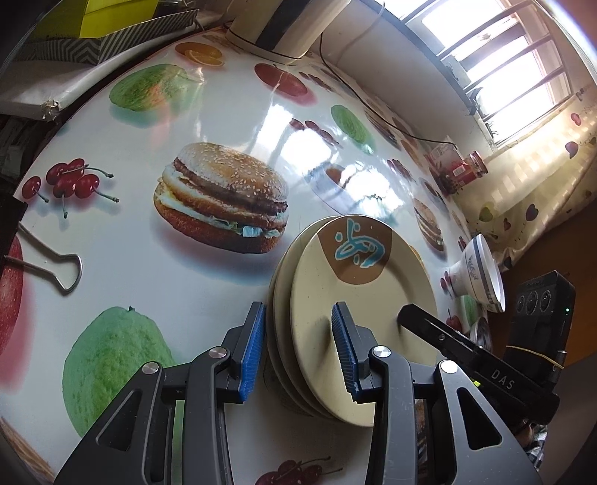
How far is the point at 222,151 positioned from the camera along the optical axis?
0.156m

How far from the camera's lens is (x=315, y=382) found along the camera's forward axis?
96 millimetres

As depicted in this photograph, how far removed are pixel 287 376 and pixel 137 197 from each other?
13.3cm

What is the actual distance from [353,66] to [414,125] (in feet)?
0.862

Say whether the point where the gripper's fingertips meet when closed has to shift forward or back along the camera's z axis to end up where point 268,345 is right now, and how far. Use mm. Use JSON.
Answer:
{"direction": "back", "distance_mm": 19}

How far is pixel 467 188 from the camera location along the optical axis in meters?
0.580

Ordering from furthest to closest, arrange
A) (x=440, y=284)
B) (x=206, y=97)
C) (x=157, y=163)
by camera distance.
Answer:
(x=440, y=284)
(x=206, y=97)
(x=157, y=163)

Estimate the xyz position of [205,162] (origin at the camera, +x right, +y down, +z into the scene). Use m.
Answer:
(-0.065, -0.062, 0.145)

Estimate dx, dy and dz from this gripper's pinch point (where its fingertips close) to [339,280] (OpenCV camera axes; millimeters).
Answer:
(27, -16, 9)

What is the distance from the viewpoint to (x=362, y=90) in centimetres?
44.4

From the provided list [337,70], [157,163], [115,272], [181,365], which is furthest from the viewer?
[337,70]

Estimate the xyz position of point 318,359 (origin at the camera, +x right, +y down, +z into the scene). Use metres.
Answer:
(0.011, 0.054, 0.104)

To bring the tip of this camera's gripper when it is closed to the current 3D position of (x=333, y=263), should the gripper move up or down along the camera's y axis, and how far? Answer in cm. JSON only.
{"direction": "up", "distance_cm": 2.7}

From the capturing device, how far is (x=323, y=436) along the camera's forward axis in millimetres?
117

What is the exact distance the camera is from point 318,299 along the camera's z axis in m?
0.121

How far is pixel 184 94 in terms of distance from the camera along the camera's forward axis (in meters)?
0.154

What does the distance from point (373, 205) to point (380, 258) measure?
9.5 centimetres

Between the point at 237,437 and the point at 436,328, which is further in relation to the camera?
the point at 436,328

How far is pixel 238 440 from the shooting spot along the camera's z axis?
92mm

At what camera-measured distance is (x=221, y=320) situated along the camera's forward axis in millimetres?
117

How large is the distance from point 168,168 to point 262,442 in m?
0.182

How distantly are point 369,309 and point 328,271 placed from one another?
0.043m

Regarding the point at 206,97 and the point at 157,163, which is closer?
the point at 157,163

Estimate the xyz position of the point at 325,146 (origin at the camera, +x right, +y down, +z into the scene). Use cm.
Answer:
(3.1, -11.3, 23.1)

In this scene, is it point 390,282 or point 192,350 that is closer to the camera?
point 192,350

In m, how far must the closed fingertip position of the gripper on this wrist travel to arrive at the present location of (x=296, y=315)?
0.025

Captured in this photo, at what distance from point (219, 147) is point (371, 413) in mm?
209
